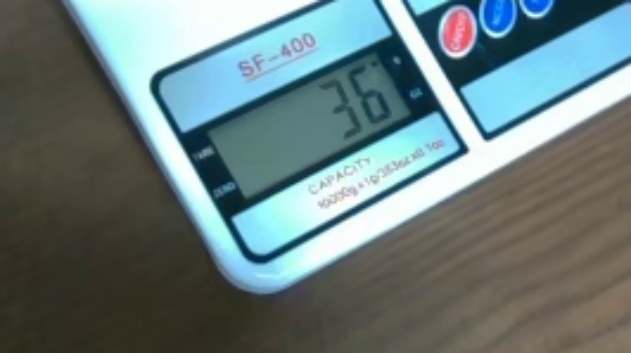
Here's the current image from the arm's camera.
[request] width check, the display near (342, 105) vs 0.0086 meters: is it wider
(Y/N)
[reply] Y
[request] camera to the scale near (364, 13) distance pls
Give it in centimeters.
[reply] approximately 21.0 centimeters
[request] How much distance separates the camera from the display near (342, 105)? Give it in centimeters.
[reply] approximately 20.4 centimeters
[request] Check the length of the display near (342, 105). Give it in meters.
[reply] approximately 0.050 meters
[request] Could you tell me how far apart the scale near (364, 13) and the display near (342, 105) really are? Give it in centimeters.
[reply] approximately 2.8 centimeters
